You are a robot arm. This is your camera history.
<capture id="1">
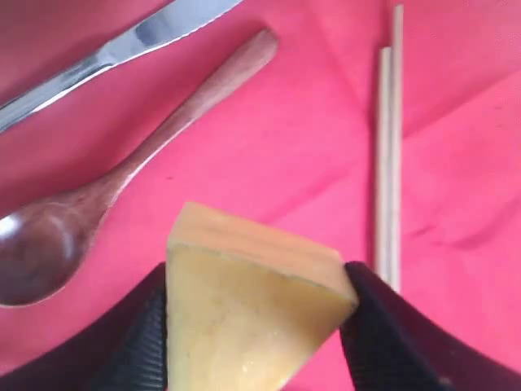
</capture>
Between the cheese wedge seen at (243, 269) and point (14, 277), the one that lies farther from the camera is point (14, 277).
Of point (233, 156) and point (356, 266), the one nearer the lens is point (356, 266).
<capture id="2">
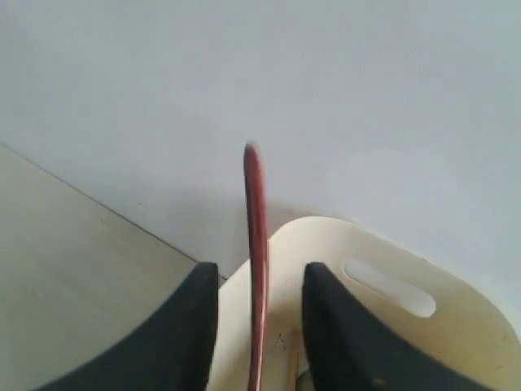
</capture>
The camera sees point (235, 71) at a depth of 32 cm.
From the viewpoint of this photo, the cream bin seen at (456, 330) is 30 cm away.
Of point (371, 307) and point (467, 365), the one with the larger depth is point (371, 307).
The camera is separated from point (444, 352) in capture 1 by 7 cm.
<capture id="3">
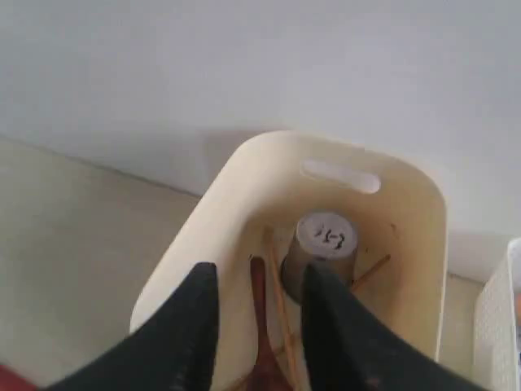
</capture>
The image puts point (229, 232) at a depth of 37 cm.
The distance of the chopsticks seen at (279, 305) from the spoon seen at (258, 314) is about 2 cm.
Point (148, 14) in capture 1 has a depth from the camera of 20 cm.
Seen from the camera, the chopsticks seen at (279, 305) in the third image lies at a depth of 39 cm.
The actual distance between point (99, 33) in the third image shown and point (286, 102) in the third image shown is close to 18 cm.
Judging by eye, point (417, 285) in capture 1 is 22 cm from the camera.
